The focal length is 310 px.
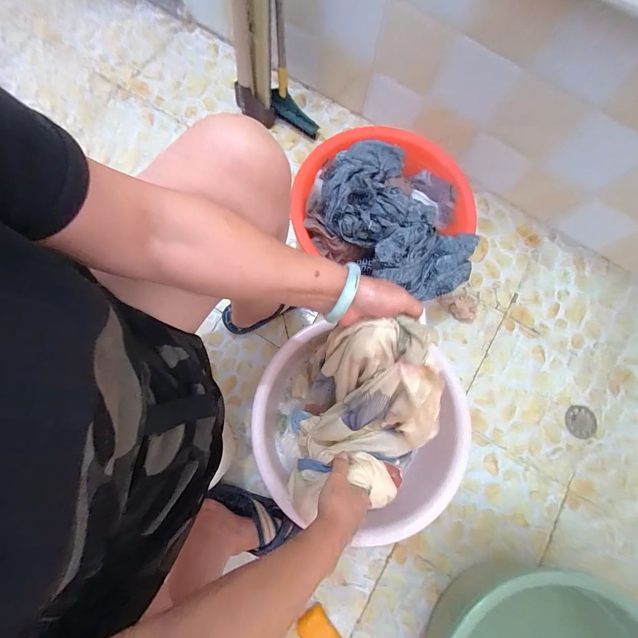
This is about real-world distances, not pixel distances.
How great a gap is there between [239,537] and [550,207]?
1.01 meters

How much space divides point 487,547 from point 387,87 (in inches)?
41.57

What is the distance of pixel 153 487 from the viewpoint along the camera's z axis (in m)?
0.34

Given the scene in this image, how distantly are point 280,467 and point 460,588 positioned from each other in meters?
0.46

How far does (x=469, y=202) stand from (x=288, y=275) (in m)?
0.61

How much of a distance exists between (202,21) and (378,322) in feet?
3.20

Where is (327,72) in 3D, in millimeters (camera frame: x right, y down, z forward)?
(20, -604, 752)

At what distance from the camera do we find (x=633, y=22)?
0.44m

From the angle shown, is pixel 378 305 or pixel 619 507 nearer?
pixel 378 305

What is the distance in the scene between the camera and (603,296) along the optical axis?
30.57 inches

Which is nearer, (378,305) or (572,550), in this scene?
(378,305)

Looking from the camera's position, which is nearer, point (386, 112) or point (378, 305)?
point (378, 305)

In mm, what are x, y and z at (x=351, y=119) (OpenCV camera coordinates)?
(89, -548, 841)

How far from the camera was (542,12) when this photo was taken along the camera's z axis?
1.585 feet

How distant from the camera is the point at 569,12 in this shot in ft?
1.51

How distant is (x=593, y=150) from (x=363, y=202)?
497 mm

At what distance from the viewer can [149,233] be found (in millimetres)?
255

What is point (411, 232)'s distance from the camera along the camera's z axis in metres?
0.61

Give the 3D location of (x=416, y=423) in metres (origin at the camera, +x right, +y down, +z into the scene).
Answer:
(0.143, 0.154, 0.451)

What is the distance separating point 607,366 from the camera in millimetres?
733

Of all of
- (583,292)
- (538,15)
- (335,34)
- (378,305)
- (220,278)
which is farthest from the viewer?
(583,292)

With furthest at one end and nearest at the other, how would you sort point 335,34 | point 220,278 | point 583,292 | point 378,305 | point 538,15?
point 583,292 > point 335,34 > point 538,15 > point 378,305 > point 220,278

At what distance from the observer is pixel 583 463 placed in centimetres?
68.5
